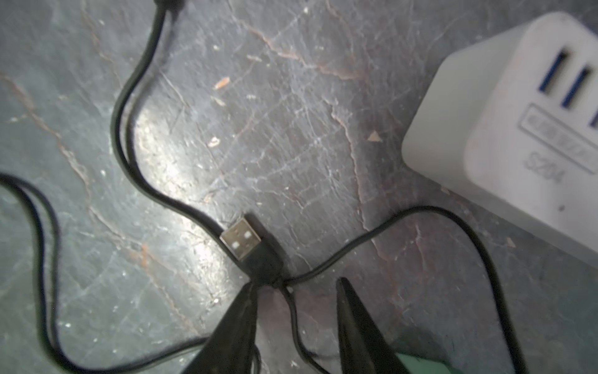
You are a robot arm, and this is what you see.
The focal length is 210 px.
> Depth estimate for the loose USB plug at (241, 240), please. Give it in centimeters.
9 cm
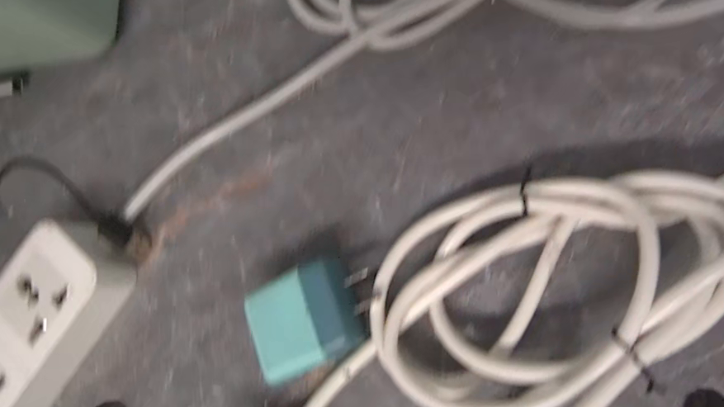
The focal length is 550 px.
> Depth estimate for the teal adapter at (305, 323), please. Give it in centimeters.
26 cm
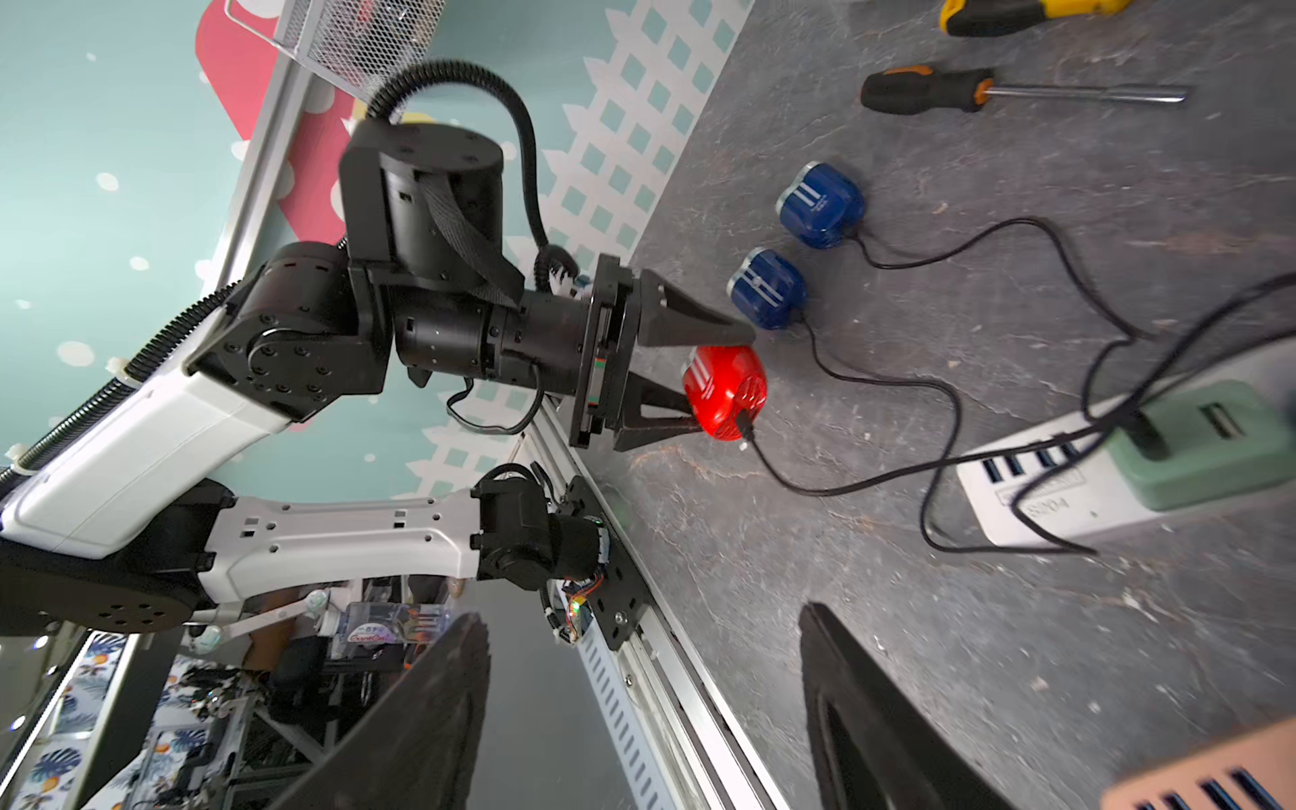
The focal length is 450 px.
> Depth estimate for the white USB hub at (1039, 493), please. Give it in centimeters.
22 cm
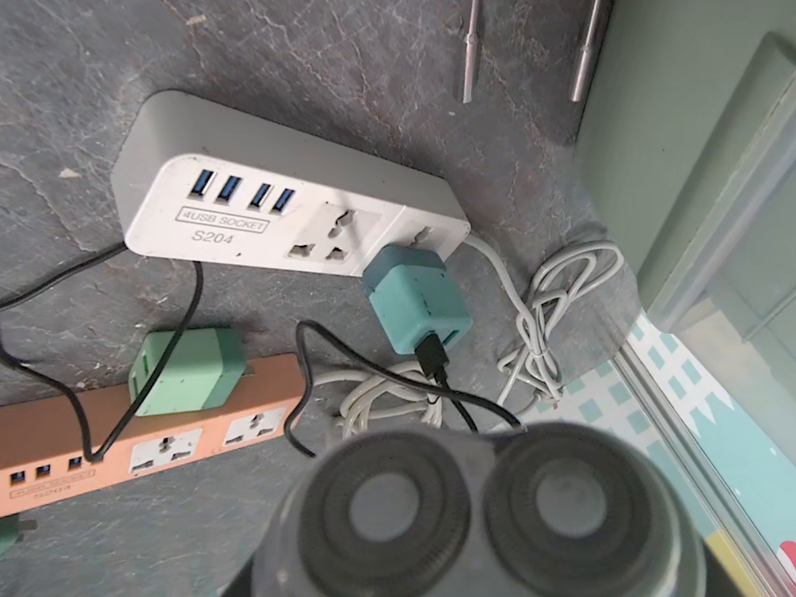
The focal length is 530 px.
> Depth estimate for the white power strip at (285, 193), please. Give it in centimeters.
21 cm
